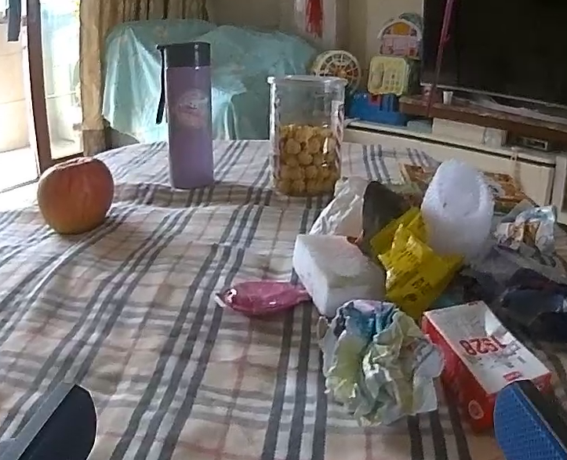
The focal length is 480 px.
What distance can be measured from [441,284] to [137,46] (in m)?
2.169

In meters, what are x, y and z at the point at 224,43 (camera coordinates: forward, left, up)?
(2.229, 0.288, 0.908)

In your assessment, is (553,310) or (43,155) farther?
(43,155)

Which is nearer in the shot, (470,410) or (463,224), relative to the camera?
(470,410)

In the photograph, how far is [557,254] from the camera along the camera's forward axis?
0.420 meters

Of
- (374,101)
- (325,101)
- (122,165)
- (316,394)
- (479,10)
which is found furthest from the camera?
(374,101)

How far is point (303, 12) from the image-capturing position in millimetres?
2357

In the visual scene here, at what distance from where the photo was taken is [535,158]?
1.655 m

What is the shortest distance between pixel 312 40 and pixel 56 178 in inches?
83.93

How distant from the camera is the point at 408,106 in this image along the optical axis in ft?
6.468

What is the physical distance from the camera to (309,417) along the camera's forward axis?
0.266 meters

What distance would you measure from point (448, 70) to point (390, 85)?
11.38 inches

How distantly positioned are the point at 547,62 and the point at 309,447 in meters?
1.896

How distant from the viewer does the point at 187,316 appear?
349 millimetres

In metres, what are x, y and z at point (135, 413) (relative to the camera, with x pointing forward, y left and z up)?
(0.265, 0.089, -0.108)

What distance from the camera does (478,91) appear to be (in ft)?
6.103

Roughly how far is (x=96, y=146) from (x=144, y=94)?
426 mm

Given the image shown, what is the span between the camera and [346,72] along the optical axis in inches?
86.23

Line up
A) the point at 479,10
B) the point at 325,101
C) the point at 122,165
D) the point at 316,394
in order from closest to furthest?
the point at 316,394 → the point at 325,101 → the point at 122,165 → the point at 479,10

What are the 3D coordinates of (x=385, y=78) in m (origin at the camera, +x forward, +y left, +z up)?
(2.112, -0.462, 0.695)

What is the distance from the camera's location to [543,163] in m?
1.635

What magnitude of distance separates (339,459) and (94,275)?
26.5 cm

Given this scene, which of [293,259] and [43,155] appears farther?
[43,155]
